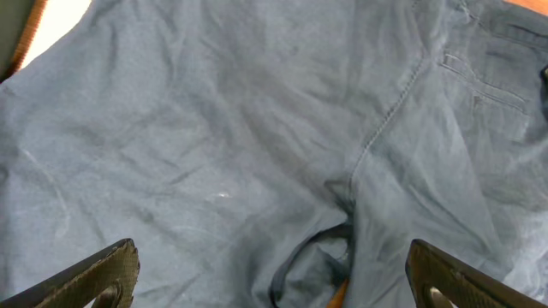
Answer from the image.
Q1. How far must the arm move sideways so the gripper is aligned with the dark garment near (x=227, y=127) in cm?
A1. Left by 3.7 centimeters

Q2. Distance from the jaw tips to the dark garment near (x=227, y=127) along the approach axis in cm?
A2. Around 13.6 centimeters

